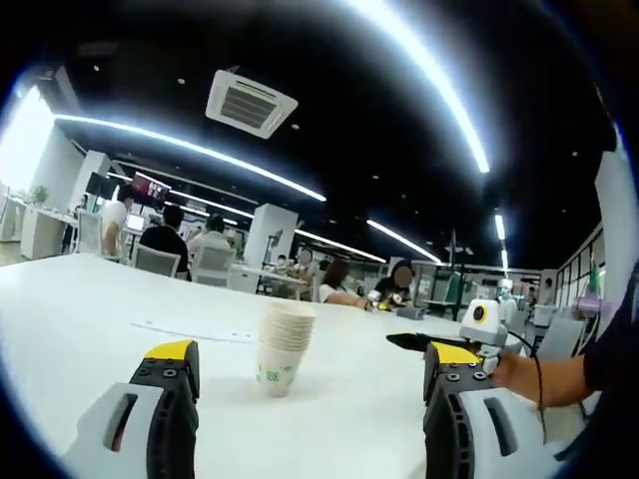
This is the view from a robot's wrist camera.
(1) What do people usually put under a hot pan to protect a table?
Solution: A trivet or heatproof mat
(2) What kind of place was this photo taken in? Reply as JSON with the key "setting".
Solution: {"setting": "office"}
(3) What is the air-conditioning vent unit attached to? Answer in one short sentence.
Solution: The vent unit is on the dark ceiling.
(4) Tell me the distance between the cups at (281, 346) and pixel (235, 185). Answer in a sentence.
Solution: The cups at (281, 346) and pixel (235, 185) sit about 18.1 feet from each other.
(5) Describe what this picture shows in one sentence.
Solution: Two yellow-tipped gripper jaws frame a stack of paper cups on a white table, with people seated in the background under long strip lights.
